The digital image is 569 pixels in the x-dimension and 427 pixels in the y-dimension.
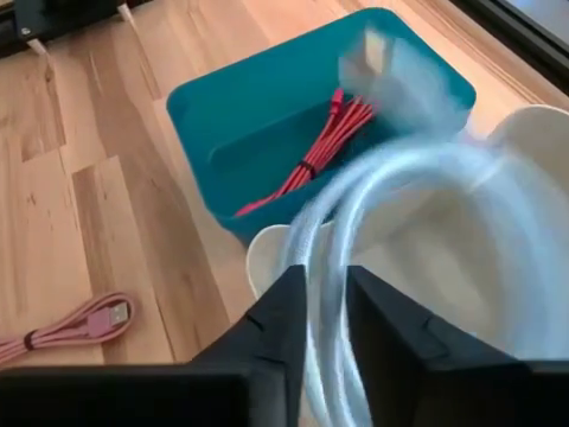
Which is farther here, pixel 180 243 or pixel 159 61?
pixel 159 61

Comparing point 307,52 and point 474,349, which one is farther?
point 307,52

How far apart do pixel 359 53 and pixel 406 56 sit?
0.140 feet

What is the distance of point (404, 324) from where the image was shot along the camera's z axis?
2.73 inches

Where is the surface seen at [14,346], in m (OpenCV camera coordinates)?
(-0.181, 0.090, 0.260)

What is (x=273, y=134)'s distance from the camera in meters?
0.326

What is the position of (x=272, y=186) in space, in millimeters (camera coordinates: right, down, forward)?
(-9, -21, 302)

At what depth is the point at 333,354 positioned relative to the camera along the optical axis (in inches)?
4.38

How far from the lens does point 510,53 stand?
336 mm

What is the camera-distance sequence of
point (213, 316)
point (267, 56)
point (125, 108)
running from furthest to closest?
point (125, 108), point (267, 56), point (213, 316)

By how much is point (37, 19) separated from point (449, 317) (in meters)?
0.517

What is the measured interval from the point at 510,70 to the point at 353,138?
0.161 metres

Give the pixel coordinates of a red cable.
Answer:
[317, 148]

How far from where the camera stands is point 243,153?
0.321 metres

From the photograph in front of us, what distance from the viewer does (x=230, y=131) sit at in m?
0.317

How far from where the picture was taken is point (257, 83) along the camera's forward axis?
29.8cm

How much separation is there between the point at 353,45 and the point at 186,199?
182mm

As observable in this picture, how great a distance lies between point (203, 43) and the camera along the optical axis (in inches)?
16.12
